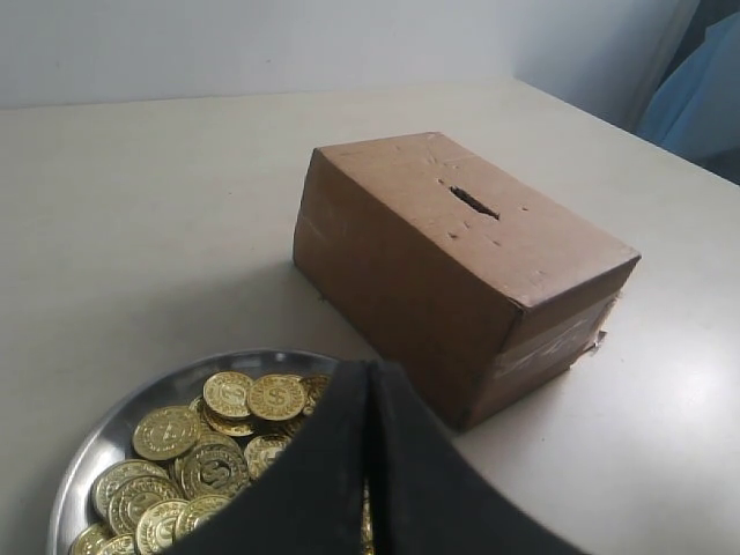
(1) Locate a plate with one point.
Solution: (117, 421)
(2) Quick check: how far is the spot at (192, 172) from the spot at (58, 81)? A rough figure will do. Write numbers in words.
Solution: Twenty centimetres.
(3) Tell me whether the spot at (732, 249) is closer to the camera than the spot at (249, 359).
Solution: No.
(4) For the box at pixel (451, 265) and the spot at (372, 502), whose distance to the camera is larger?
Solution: The box at pixel (451, 265).
